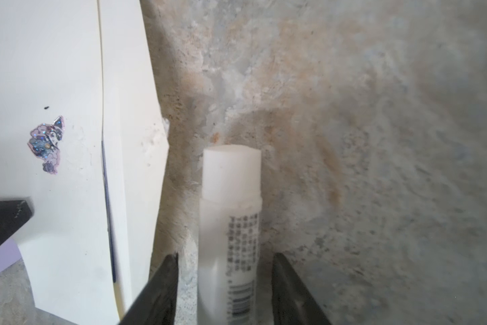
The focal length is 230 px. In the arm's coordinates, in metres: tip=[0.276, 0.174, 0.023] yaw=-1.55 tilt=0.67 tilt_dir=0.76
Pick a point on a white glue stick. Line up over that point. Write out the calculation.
White glue stick: pixel (234, 245)
Spot straight below the gripper: (217, 268)
Gap right in the picture ~ 0.013 m
Gap up in the picture ~ 0.017 m
Picture right, in the arm's axes = (cos(yaw), sin(yaw)) = (cos(-1.55), sin(-1.55)) = (0.021, -1.000)
Picture up, in the arm's axes = (-sin(yaw), cos(yaw)) = (1.000, 0.021)
Move = gap right * picture right + gap up * picture up = 0.013 * (0.021, -1.000) + 0.017 * (1.000, 0.021) = (0.017, -0.013) m
Target = tip + move = (0.276, 0.174) + (0.017, -0.013) = (0.293, 0.161) m
Distance to move = sqrt(0.017**2 + (-0.013)**2) = 0.021 m
Lined up before moving (within 0.02 m)? 0.021 >= 0.02, so no
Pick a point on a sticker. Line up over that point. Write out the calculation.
Sticker: pixel (48, 133)
Spot straight below the gripper: (217, 268)
Gap right in the picture ~ -0.130 m
Gap up in the picture ~ 0.056 m
Picture right, in the arm's axes = (cos(yaw), sin(yaw)) = (cos(-1.55), sin(-1.55)) = (0.021, -1.000)
Picture up, in the arm's axes = (-sin(yaw), cos(yaw)) = (1.000, 0.021)
Move = gap right * picture right + gap up * picture up = -0.130 * (0.021, -1.000) + 0.056 * (1.000, 0.021) = (0.053, 0.131) m
Target = tip + move = (0.276, 0.174) + (0.053, 0.131) = (0.329, 0.305) m
Distance to move = sqrt(0.053**2 + 0.131**2) = 0.141 m
Lined up before moving (within 0.02 m)? 0.141 >= 0.02, so no
